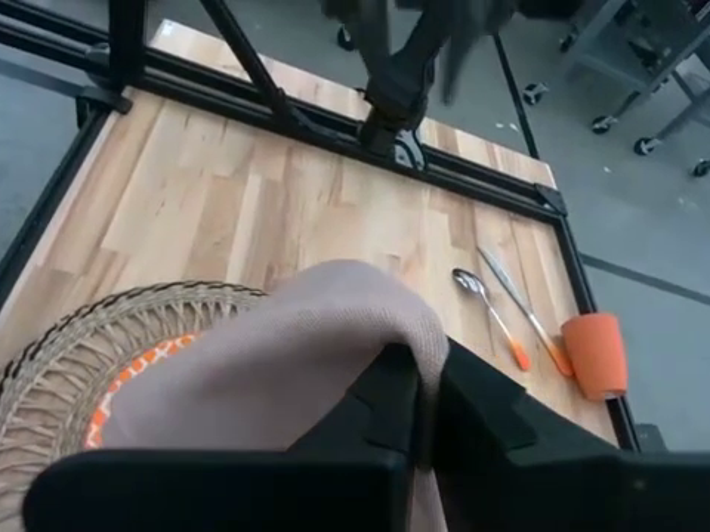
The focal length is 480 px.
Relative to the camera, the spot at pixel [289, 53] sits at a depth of 90.9 inches.
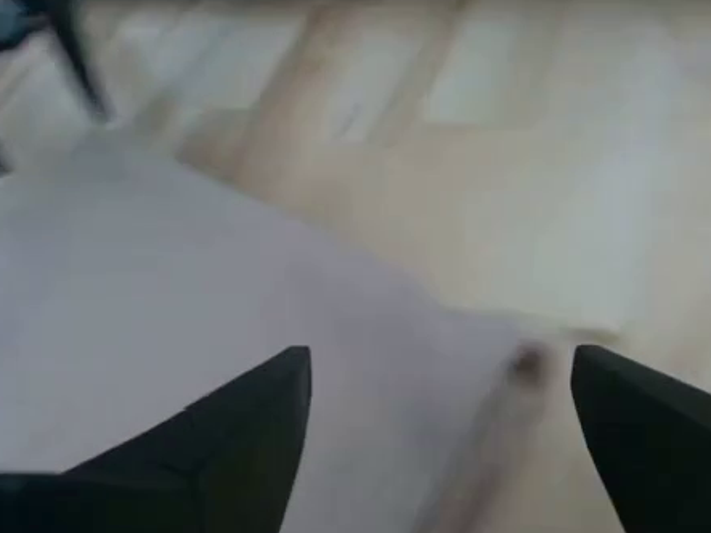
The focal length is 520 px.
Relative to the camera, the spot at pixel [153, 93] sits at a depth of 11.2 inches.
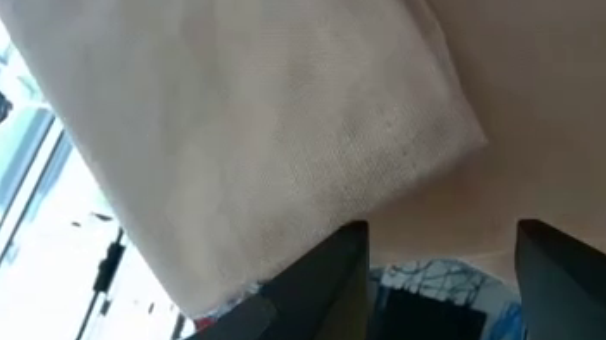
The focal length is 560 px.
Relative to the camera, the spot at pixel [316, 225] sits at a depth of 4.6 inches.
